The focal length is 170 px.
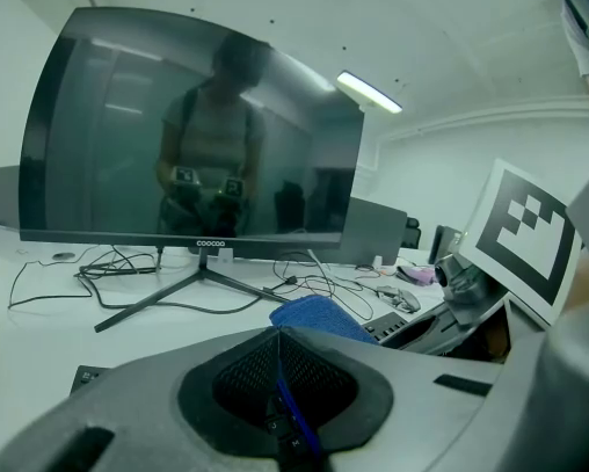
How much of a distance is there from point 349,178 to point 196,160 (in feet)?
1.076

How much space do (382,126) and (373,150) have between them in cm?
55.8

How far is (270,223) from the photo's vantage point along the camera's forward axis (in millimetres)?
308

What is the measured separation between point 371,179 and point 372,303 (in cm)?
437.9

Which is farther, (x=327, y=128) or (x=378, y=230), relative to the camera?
(x=378, y=230)

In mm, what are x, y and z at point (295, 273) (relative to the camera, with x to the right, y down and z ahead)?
(3, 104, 485)

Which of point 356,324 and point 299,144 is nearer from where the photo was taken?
point 356,324

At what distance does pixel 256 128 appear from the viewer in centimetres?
25.0

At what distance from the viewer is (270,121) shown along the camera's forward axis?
25.9 centimetres

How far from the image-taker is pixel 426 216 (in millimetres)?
2842

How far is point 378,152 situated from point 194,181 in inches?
166.48

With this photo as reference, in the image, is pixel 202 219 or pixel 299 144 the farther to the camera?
pixel 299 144

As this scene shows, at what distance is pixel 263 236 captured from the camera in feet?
1.004

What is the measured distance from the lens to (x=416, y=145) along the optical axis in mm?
2968

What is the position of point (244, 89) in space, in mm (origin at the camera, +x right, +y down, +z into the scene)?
(-72, -227, 219)

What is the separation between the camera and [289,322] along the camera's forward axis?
0.150 m

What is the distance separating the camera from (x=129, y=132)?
0.488 ft

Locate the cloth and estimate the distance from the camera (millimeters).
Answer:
[320, 318], 150 millimeters
